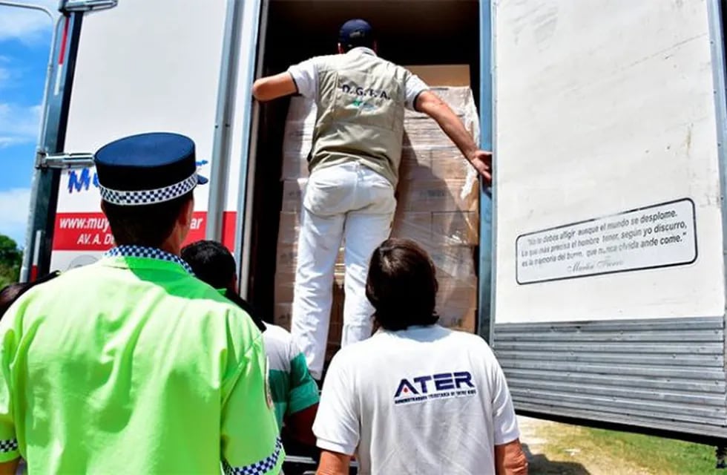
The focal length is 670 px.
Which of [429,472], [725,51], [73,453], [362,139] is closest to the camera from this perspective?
[73,453]

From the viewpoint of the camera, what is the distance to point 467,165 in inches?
140

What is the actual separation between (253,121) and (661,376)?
2251mm

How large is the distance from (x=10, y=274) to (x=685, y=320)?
30.5m

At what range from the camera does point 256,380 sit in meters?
1.18

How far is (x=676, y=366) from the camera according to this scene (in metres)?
2.16

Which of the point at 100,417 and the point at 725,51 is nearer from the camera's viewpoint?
the point at 100,417

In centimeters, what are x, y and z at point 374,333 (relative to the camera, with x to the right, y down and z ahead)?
(3, 29, 200)

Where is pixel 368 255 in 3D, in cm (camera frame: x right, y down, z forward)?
(2, 9, 320)

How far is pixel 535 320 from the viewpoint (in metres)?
2.65

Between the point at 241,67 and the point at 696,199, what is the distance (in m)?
2.27

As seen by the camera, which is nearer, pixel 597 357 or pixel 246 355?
pixel 246 355

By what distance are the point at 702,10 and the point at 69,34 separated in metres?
3.15

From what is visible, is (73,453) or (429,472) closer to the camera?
(73,453)

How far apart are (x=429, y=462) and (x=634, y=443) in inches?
132

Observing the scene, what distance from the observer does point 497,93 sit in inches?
118

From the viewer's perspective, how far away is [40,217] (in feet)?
11.6

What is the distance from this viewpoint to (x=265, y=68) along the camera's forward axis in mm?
4277

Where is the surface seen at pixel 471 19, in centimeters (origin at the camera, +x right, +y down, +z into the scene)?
(68, -137, 423)

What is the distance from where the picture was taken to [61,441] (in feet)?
3.72

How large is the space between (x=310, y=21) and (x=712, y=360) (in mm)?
3160

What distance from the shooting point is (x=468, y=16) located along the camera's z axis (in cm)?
418

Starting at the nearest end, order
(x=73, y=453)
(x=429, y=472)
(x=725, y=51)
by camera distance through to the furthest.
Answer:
(x=73, y=453) → (x=429, y=472) → (x=725, y=51)
